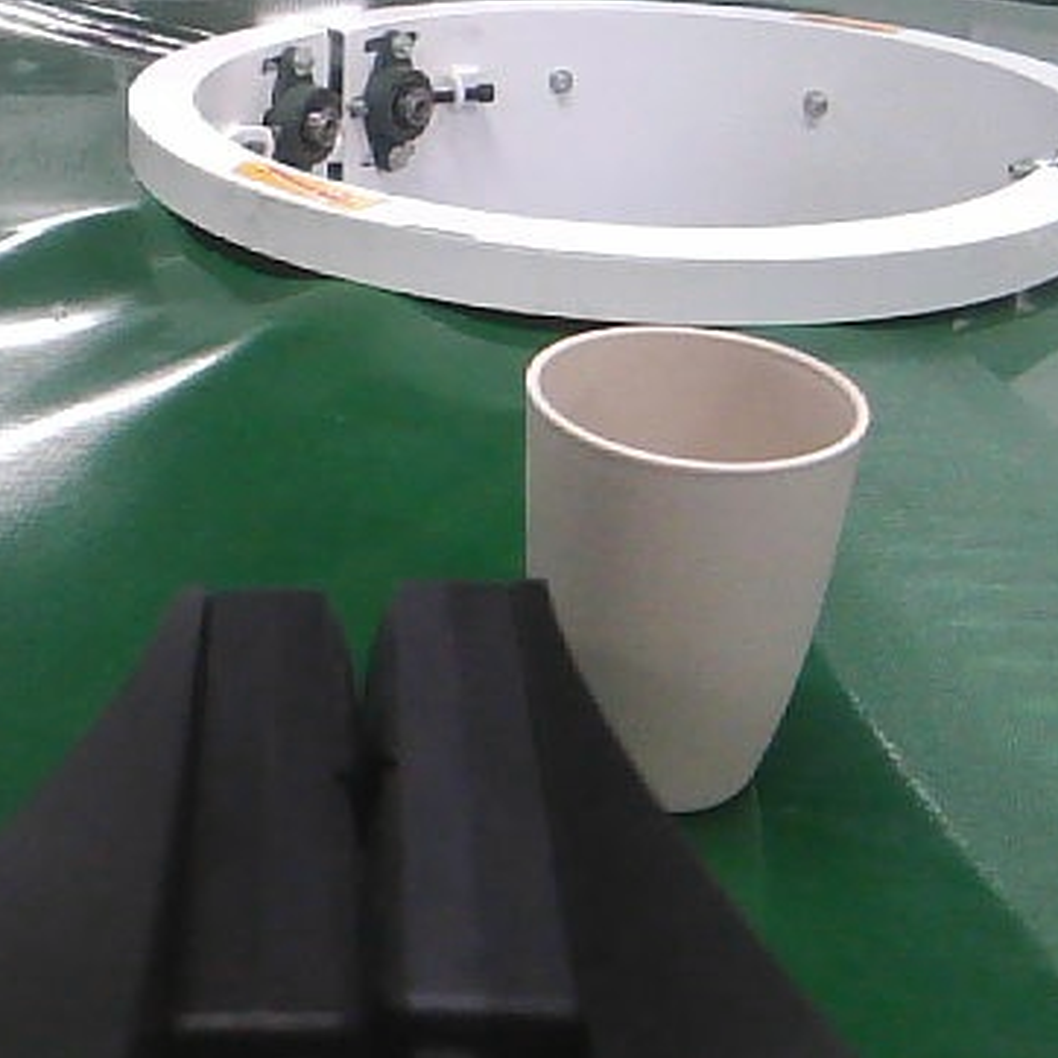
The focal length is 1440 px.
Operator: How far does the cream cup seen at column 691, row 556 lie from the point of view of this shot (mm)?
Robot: 309 mm
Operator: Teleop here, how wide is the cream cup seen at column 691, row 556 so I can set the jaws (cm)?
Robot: 6.9 cm
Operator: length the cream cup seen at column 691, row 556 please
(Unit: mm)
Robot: 116 mm
